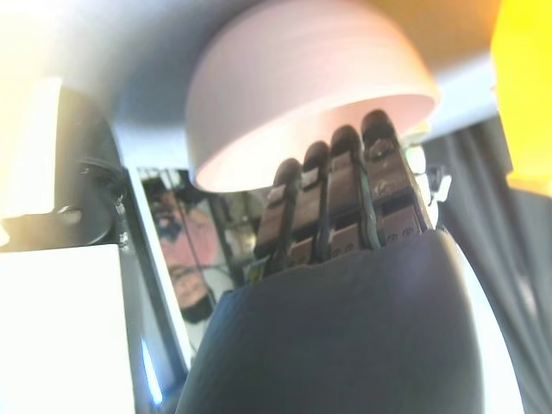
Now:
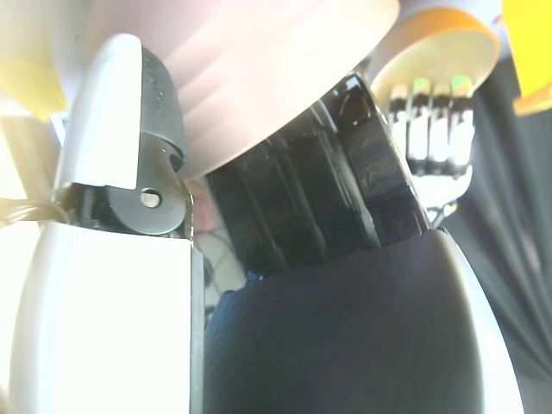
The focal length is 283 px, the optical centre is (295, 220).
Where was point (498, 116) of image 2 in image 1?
[493, 168]
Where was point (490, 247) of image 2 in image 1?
[487, 291]
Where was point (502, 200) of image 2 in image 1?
[498, 246]
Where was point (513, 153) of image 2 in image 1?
[508, 203]
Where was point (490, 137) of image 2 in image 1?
[486, 186]
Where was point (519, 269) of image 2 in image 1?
[516, 315]
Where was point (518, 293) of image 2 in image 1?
[516, 339]
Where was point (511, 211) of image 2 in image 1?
[507, 258]
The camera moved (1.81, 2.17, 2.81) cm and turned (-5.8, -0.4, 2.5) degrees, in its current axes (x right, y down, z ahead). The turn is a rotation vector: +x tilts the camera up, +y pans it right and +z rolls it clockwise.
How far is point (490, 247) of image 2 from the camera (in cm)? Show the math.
In image 1: (487, 291)
Lens distortion: small
With the camera's turn undone = (487, 291) rotated by (5.8, 0.4, -2.5) degrees = (489, 253)
Parallax in y = 253 - 247 = 6 px, too small to triangulate
Estimated depth ~ 75.2 cm
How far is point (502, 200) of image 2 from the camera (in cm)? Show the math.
In image 1: (498, 246)
Lens distortion: small
With the camera's turn undone = (498, 246) rotated by (5.8, 0.4, -2.5) degrees = (501, 208)
Parallax in y = 208 - 200 = 8 px, too small to triangulate
Estimated depth ~ 71.8 cm
